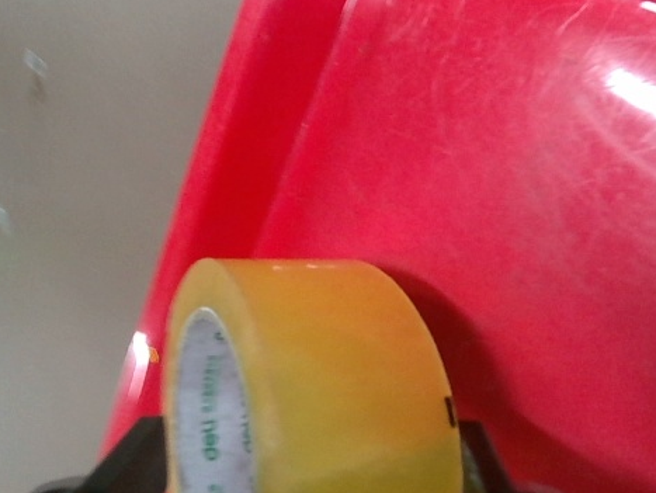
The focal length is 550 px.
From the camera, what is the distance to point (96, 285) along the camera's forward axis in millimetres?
342

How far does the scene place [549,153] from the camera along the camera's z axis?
0.506ft

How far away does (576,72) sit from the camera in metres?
0.148

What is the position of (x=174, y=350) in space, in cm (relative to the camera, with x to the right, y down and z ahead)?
(-4.9, 3.3, 17.8)

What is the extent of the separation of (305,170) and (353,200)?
2.8 cm

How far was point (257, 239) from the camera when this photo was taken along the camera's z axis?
0.238 m

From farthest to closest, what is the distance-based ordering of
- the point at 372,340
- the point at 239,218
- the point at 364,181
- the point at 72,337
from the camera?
1. the point at 72,337
2. the point at 239,218
3. the point at 364,181
4. the point at 372,340

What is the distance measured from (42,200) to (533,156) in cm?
35.1

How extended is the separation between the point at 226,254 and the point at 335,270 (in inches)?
3.73

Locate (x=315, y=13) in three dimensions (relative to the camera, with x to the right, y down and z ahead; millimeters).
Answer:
(-5, -86, 198)

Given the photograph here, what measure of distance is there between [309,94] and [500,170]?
0.086m

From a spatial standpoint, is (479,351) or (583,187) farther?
(479,351)

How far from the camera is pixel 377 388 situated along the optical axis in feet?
0.413

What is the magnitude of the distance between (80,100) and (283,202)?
0.653ft

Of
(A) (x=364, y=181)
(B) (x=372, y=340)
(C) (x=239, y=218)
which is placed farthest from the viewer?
(C) (x=239, y=218)

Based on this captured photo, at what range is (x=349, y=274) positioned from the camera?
153 millimetres

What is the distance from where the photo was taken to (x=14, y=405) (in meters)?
0.437

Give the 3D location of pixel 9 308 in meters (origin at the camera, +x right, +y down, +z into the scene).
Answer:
(-0.253, 0.049, 0.441)

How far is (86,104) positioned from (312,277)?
26.6 centimetres

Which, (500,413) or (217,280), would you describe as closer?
(217,280)

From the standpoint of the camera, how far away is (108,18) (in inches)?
12.76

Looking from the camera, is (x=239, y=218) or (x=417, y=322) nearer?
(x=417, y=322)

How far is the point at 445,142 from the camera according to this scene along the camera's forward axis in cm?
17.7
